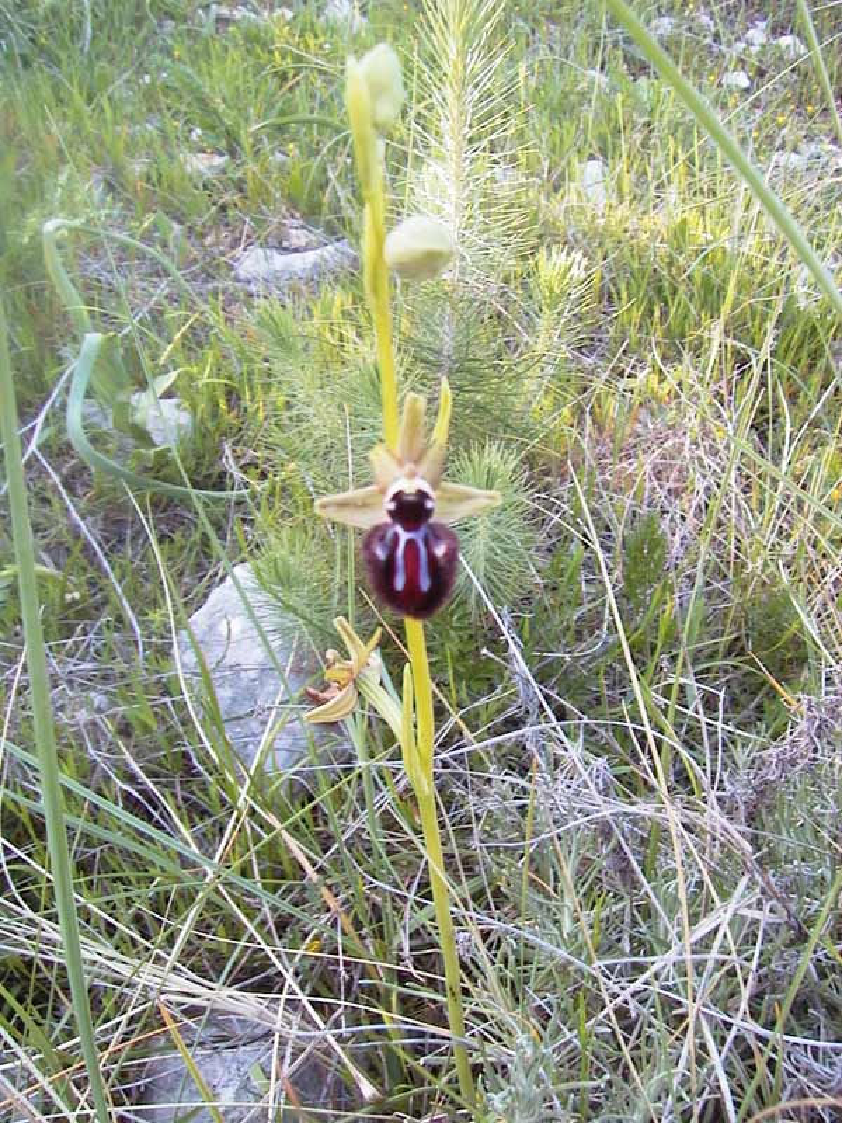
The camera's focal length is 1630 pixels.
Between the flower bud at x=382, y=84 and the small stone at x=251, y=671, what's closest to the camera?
That would be the flower bud.
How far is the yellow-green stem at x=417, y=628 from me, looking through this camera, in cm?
Looks like 29.5 cm.
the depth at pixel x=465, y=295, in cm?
The depth is 47.5 cm.
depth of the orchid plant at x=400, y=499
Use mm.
The orchid plant at x=400, y=499 sits about 298 mm away.
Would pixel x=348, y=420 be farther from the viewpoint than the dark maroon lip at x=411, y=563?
yep
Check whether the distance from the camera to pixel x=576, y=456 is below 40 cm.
nope
